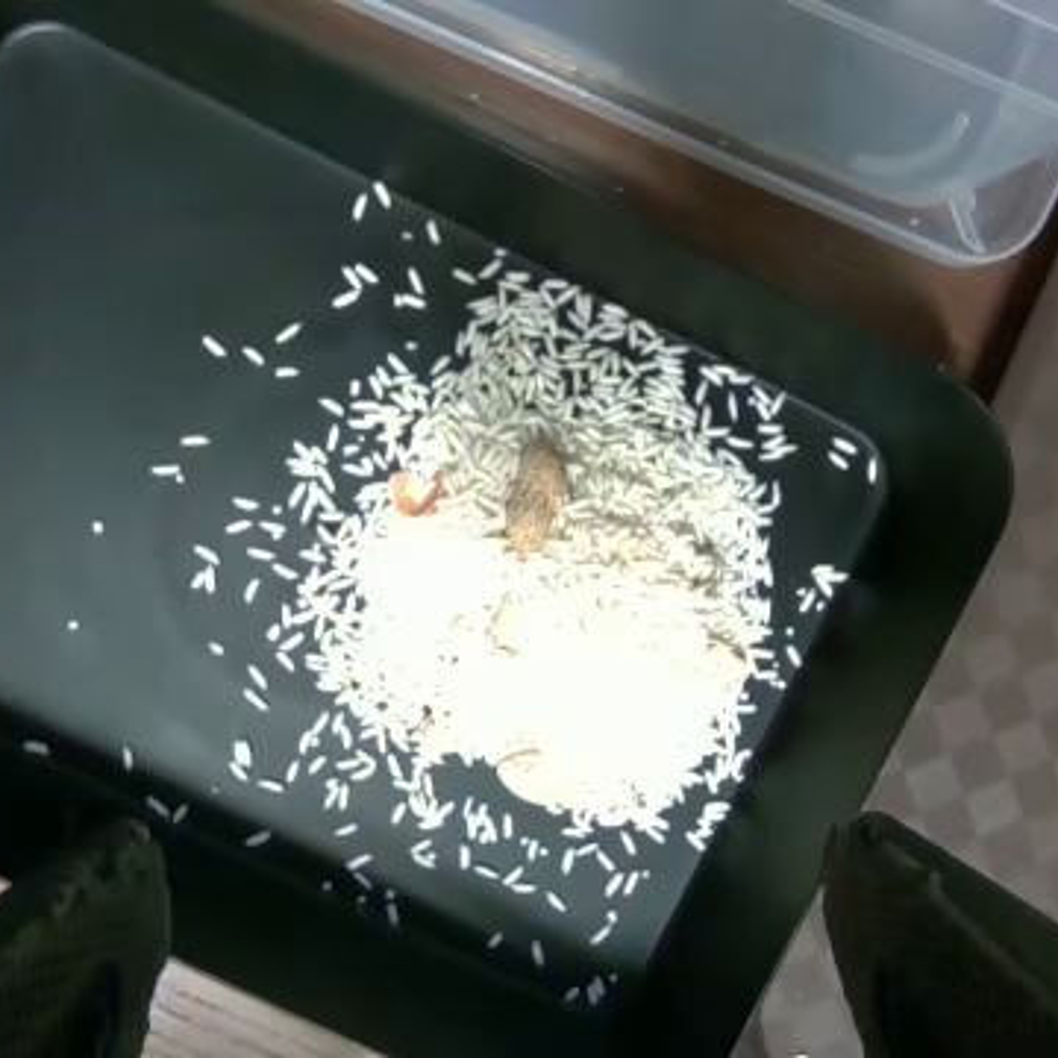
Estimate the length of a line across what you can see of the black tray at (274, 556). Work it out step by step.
Actual size ≈ 17.4 cm
Edge pixels: (160, 794), (475, 140)
Size in the image = √((475 − 160)² + (794 − 140)²) = 726 px
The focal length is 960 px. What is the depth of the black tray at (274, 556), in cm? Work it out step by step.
Depth = focal length × actual size / size in the image = 960 × 17.4 / 726 = 23.0 cm
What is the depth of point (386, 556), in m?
0.238
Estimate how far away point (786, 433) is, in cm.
24.2
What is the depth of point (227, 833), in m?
0.242
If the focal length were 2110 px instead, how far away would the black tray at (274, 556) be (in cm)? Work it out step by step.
Depth = focal length × actual size / size in the image = 2110 × 17.4 / 726 = 50.6 cm
